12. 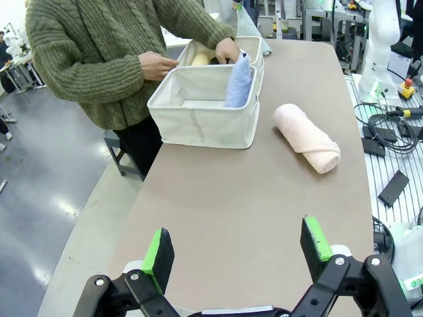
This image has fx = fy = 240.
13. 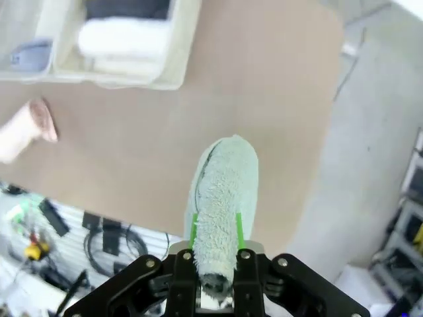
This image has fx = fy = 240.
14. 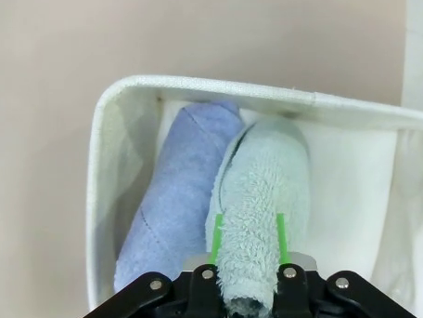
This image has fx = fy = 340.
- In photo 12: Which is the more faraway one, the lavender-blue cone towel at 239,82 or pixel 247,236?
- The lavender-blue cone towel at 239,82.
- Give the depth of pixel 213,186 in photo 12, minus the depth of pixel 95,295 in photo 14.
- 37.3cm.
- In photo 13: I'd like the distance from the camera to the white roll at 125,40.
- 36.9cm.
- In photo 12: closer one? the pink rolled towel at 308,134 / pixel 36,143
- The pink rolled towel at 308,134.
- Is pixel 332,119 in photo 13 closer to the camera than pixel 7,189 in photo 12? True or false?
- True.
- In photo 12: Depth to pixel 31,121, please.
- 283.8cm.
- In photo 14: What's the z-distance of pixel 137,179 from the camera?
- 30.7cm.
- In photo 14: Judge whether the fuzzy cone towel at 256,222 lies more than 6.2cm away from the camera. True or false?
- True.
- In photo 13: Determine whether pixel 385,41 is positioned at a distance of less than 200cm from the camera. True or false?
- True.
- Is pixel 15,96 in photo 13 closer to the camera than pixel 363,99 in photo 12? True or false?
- True.
